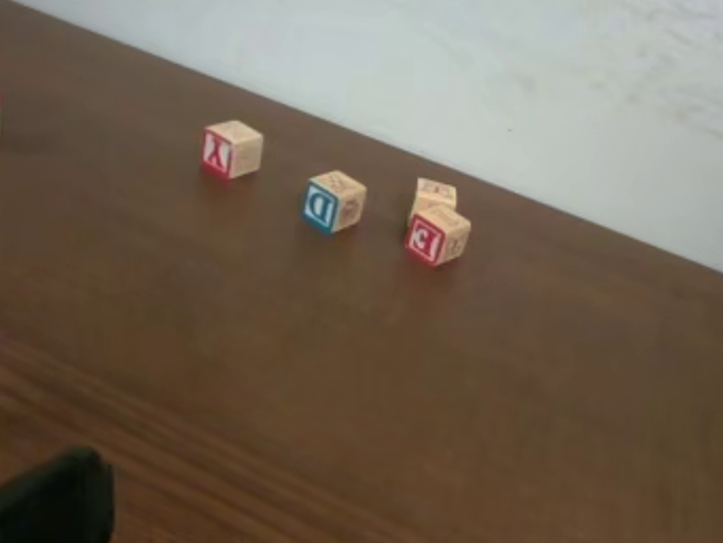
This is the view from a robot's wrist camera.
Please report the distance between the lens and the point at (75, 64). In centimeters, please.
62 centimeters
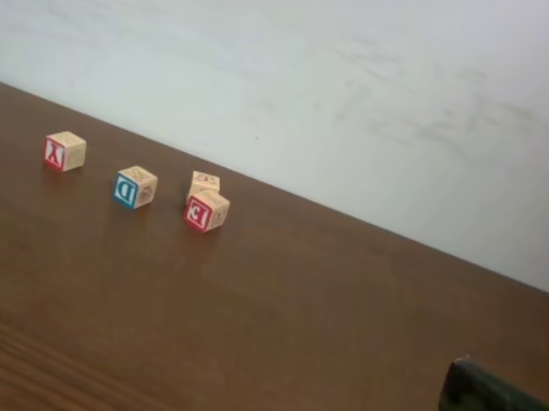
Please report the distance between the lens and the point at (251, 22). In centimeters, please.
57 centimeters
